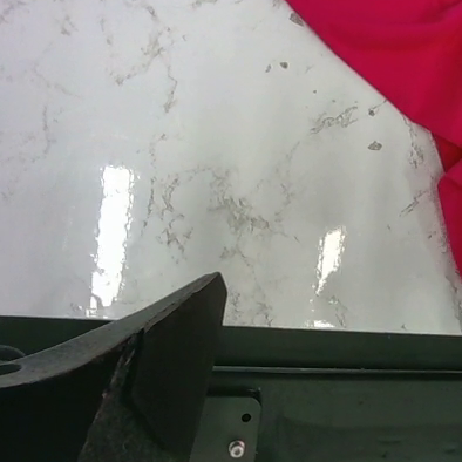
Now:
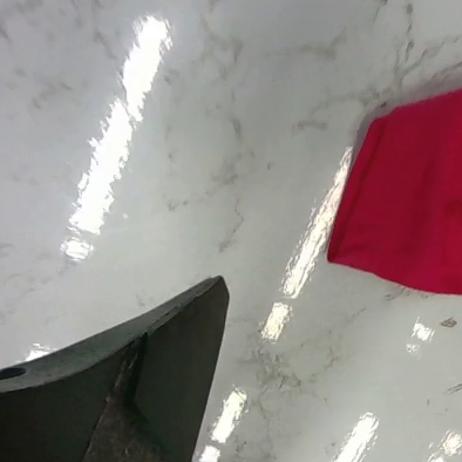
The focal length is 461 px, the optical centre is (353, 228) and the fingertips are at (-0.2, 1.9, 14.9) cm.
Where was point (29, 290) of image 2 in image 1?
[23, 170]
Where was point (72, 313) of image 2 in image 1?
[61, 186]
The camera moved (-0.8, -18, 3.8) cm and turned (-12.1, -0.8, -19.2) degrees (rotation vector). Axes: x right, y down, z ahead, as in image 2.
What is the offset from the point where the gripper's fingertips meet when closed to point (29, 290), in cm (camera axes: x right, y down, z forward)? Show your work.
Match in image 1: (23, 170)
Lens distortion: small
With the camera's turn undone = (23, 170) rotated by (12.1, 0.8, 19.2) degrees = (64, -45)
Parallax in y = -45 - 290 = -335 px
Pixels from centre = -45 - 228 = -273 px
Depth = (focal length * move down - pixels from centre * move ahead) / parallax = (461 * (-18) - (-273) * 3.8) / (-335) = (-8298 - (-1037.4)) / (-335) = -7260.6 / (-335) = 21.7 cm
Right of the camera ~ -15.5 cm
Down from the camera ~ 3.0 cm
Offset = (right, down, depth) - fingertips = (-15.5, 3.0, 21.7) - (-0.2, 1.9, 14.9) = (-15.3, 1.1, 6.8) cm
Would the fingertips close on that exact spot? no
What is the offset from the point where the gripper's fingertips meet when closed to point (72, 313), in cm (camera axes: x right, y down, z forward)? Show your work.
Match in image 1: (61, 186)
Lens distortion: small
With the camera's turn undone = (61, 186) rotated by (12.1, 0.8, 19.2) degrees = (99, -13)
Parallax in y = -13 - 313 = -326 px
Pixels from centre = -13 - 228 = -241 px
Depth = (focal length * move down - pixels from centre * move ahead) / parallax = (461 * (-18) - (-241) * 3.8) / (-326) = (-8298 - (-915.8)) / (-326) = -7382.2 / (-326) = 22.6 cm
Right of the camera ~ -14.0 cm
Down from the camera ~ 4.2 cm
Offset = (right, down, depth) - fingertips = (-14.0, 4.2, 22.6) - (-0.2, 1.9, 14.9) = (-13.8, 2.3, 7.7) cm
Would the fingertips close on that exact spot? no
